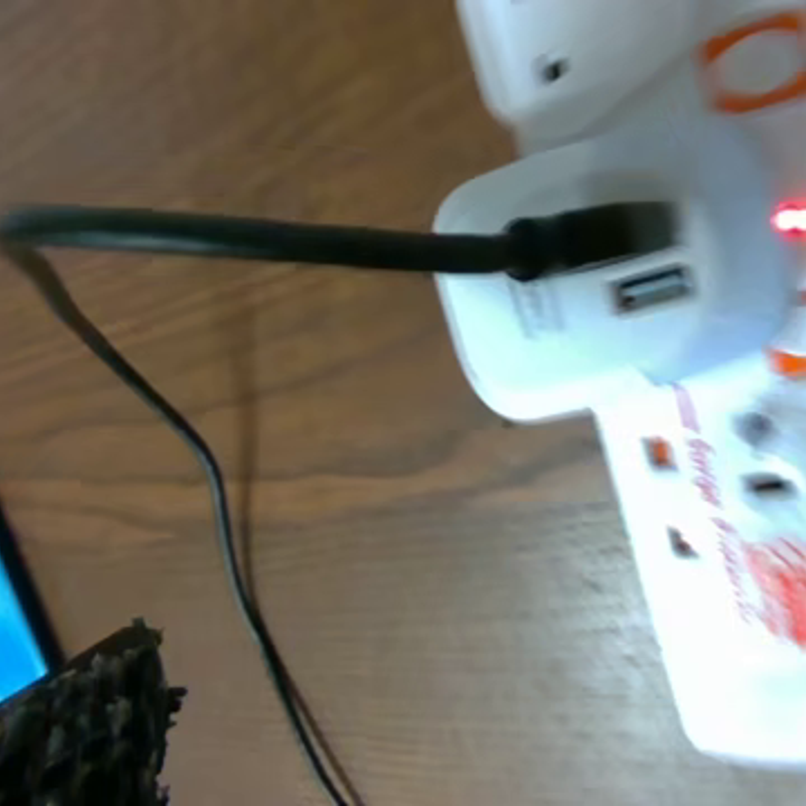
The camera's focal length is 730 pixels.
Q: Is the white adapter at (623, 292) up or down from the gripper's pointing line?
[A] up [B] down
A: A
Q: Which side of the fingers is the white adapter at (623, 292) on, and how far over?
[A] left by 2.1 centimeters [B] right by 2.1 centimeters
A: B
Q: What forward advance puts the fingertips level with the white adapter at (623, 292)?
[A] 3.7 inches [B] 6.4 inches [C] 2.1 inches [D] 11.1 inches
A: C
